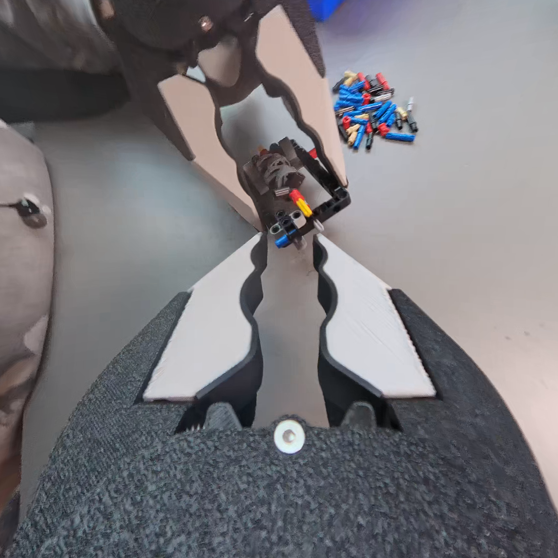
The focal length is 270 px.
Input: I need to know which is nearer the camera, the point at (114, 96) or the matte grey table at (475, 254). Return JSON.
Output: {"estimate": "matte grey table at (475, 254)"}
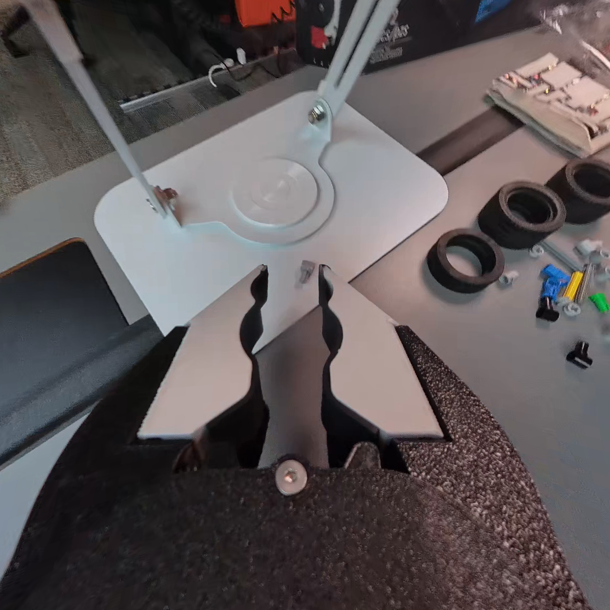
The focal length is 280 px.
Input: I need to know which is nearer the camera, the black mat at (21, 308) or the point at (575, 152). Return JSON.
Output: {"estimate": "black mat at (21, 308)"}
